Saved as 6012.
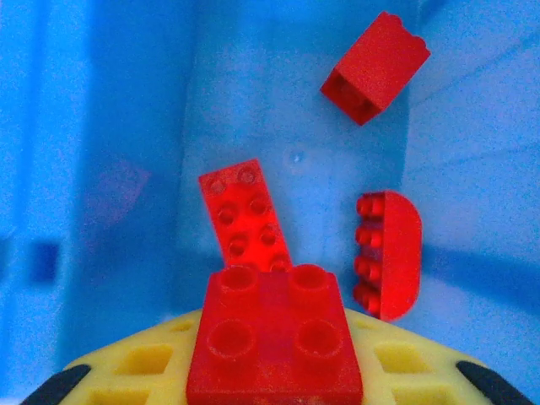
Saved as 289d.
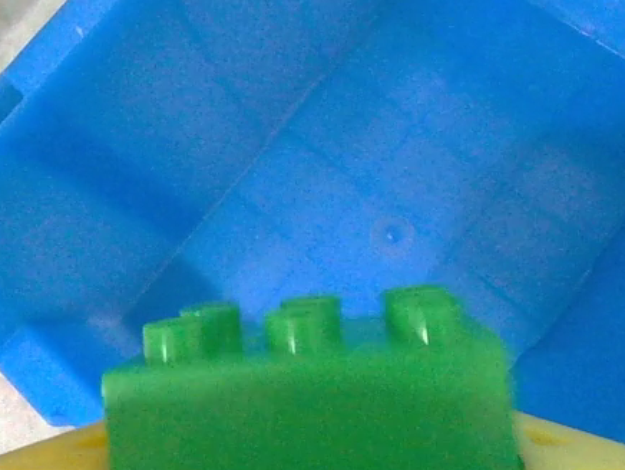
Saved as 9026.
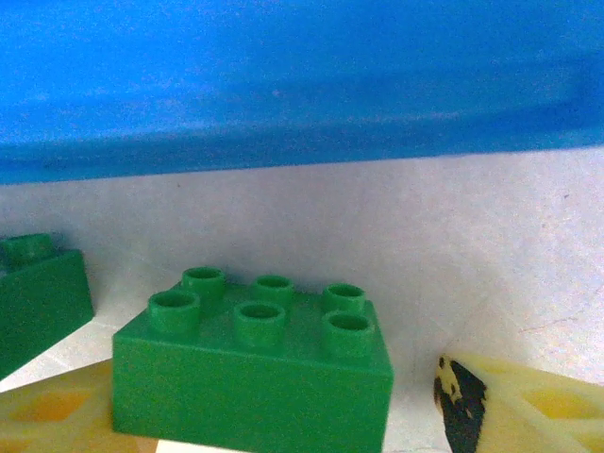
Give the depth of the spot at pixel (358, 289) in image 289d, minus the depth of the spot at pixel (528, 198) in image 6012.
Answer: 10.2 centimetres.
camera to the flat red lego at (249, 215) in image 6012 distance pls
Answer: 16.5 centimetres.
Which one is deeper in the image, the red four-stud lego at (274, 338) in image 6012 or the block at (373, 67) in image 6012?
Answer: The block.
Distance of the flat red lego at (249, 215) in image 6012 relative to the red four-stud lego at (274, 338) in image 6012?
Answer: 10.1 centimetres.
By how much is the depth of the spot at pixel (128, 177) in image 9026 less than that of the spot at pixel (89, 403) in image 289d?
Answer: 7.6 centimetres.
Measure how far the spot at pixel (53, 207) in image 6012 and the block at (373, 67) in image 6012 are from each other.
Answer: 14.7 centimetres.
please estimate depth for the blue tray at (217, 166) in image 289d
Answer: 20.8 centimetres.
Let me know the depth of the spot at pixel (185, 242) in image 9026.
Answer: 9.1 centimetres.
